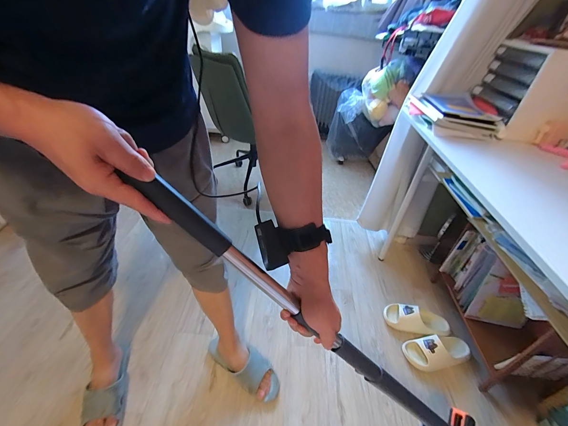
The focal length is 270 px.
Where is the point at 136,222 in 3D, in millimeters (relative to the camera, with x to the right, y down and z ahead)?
(-708, 47, 1315)

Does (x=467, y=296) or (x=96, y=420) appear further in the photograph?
(x=467, y=296)

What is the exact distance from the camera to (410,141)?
1.206 meters

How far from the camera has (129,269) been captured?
1.204 metres

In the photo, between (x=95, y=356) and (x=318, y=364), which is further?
(x=318, y=364)

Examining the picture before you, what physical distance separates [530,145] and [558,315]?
60.0cm

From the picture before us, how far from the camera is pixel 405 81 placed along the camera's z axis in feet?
6.005

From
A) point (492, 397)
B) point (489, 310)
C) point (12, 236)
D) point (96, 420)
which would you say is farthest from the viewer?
point (12, 236)

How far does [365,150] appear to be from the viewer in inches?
85.48

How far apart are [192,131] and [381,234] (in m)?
1.348

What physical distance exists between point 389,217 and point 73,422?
4.794 ft

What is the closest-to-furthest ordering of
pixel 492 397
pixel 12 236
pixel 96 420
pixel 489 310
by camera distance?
1. pixel 96 420
2. pixel 492 397
3. pixel 489 310
4. pixel 12 236

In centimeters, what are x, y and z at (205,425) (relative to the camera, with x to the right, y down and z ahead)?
(-24.1, 65.0, 83.9)

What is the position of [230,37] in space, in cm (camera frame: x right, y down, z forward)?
(-43.4, -144.0, 224.9)

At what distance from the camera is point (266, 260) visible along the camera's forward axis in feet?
1.283

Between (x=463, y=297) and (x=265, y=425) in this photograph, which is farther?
(x=463, y=297)

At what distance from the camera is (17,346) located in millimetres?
978

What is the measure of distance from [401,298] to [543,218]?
2.119 ft

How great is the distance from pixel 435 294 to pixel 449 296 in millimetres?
60

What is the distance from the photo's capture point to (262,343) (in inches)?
41.98

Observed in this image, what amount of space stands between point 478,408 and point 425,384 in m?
0.177

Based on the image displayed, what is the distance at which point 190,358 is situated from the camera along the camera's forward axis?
999 millimetres

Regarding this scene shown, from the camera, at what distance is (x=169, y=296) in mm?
1170
